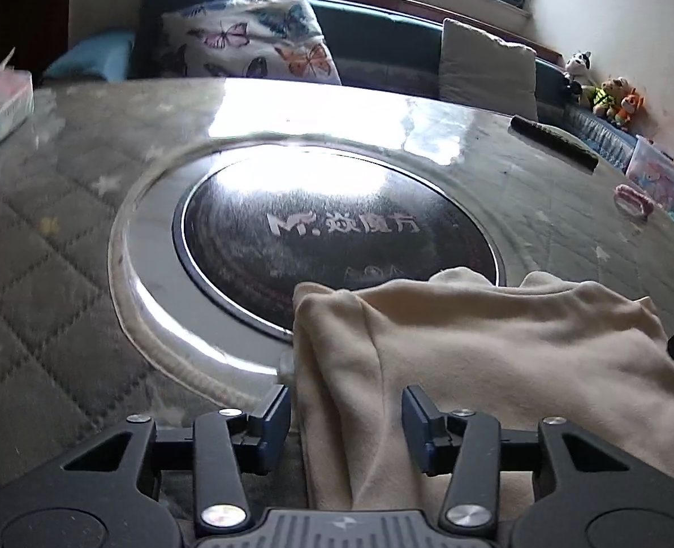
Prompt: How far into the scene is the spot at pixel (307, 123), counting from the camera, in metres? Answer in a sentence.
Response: The camera is 0.428 meters from the spot at pixel (307, 123).

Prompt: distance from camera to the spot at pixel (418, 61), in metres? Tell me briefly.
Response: Approximately 1.793 meters.

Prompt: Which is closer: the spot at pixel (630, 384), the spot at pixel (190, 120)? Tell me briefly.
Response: the spot at pixel (630, 384)

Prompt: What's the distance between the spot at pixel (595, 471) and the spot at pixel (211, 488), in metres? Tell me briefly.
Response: ~0.077 meters

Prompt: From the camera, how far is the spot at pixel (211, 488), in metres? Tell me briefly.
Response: 0.066 meters.

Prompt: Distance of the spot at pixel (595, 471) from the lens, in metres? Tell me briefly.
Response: About 0.069 meters.

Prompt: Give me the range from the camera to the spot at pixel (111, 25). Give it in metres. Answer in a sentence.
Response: I'd estimate 1.404 meters.

